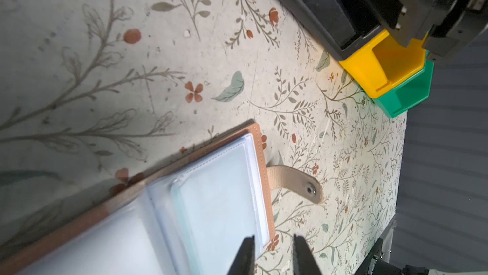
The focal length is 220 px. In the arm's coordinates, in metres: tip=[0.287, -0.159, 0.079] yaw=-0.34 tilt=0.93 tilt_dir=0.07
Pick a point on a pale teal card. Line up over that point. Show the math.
Pale teal card: at (220, 199)
Spot straight below the gripper: (203, 208)
Error right in the image ~ 0.011 m
Error up in the image ~ 0.001 m
Image right, in the arm's axes = (cos(yaw), sin(yaw)) = (cos(-0.34), sin(-0.34)) = (0.943, -0.333)
Image up, in the arm's axes = (-sin(yaw), cos(yaw)) = (0.333, 0.943)
Move = error right * image right + error up * image up = 0.011 * (0.943, -0.333) + 0.001 * (0.333, 0.943) = (0.011, -0.003) m
New position = tip + move = (0.287, -0.159) + (0.011, -0.003) = (0.298, -0.162) m
Distance to move = sqrt(0.011**2 + (-0.003)**2) = 0.011 m
Already lined up (within 0.02 m)? 0.011 < 0.02, so yes
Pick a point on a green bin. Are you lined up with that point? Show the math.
Green bin: at (407, 93)
Spot straight below the gripper: (203, 208)
Error right in the image ~ 0.376 m
Error up in the image ~ 0.057 m
Image right, in the arm's axes = (cos(yaw), sin(yaw)) = (cos(-0.34), sin(-0.34)) = (0.943, -0.333)
Image up, in the arm's axes = (-sin(yaw), cos(yaw)) = (0.333, 0.943)
Move = error right * image right + error up * image up = 0.376 * (0.943, -0.333) + 0.057 * (0.333, 0.943) = (0.374, -0.071) m
New position = tip + move = (0.287, -0.159) + (0.374, -0.071) = (0.661, -0.230) m
Distance to move = sqrt(0.374**2 + (-0.071)**2) = 0.381 m
Lined up (within 0.02 m)? 0.381 >= 0.02, so no
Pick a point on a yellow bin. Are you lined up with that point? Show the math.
Yellow bin: at (366, 70)
Spot straight below the gripper: (203, 208)
Error right in the image ~ 0.191 m
Error up in the image ~ 0.083 m
Image right, in the arm's axes = (cos(yaw), sin(yaw)) = (cos(-0.34), sin(-0.34)) = (0.943, -0.333)
Image up, in the arm's axes = (-sin(yaw), cos(yaw)) = (0.333, 0.943)
Move = error right * image right + error up * image up = 0.191 * (0.943, -0.333) + 0.083 * (0.333, 0.943) = (0.208, 0.015) m
New position = tip + move = (0.287, -0.159) + (0.208, 0.015) = (0.495, -0.144) m
Distance to move = sqrt(0.208**2 + 0.015**2) = 0.209 m
Lined up (within 0.02 m)? 0.209 >= 0.02, so no
